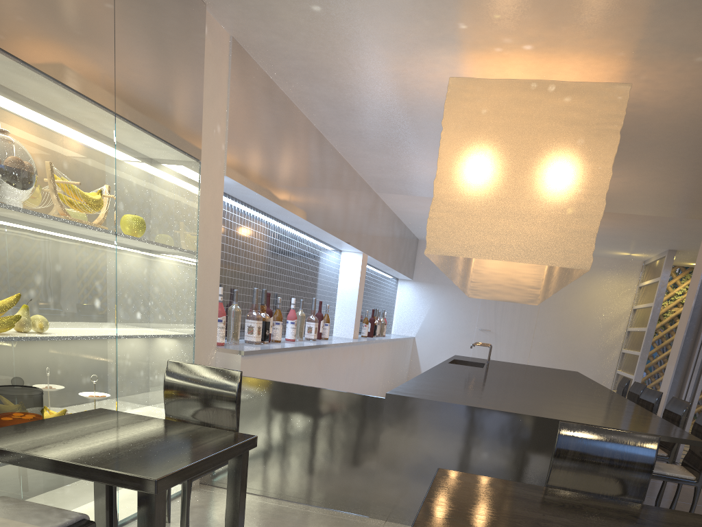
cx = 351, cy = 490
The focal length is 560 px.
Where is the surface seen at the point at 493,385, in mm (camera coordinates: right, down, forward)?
(543, -401, 2153)

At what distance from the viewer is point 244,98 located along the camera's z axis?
161 cm

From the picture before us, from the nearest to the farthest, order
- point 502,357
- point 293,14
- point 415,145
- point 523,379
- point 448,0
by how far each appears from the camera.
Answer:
point 448,0, point 293,14, point 415,145, point 523,379, point 502,357

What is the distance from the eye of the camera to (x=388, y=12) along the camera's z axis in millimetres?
1282

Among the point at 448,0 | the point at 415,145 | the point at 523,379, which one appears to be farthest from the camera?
the point at 523,379

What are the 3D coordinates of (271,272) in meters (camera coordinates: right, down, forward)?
(-0.33, -0.90, 2.33)

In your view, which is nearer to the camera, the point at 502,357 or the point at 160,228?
the point at 160,228

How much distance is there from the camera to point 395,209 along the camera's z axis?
3631 mm

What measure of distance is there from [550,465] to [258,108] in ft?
4.60

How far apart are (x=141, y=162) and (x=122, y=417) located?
0.58 m

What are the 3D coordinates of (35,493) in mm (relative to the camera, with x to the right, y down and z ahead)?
(-620, 6, 1108)

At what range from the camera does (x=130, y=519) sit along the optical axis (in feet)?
4.77

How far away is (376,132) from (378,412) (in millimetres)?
1263

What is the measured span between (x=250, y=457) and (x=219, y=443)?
0.70 meters

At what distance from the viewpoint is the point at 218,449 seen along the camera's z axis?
3.24ft

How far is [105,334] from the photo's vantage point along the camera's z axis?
1.22 metres

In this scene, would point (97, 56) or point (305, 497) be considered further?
point (305, 497)

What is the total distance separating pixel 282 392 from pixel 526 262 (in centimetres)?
75

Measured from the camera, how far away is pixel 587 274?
15.2ft

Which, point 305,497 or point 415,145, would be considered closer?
point 305,497

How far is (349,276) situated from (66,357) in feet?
7.85

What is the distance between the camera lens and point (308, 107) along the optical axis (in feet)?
6.42

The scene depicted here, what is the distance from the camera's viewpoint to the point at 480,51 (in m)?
1.41
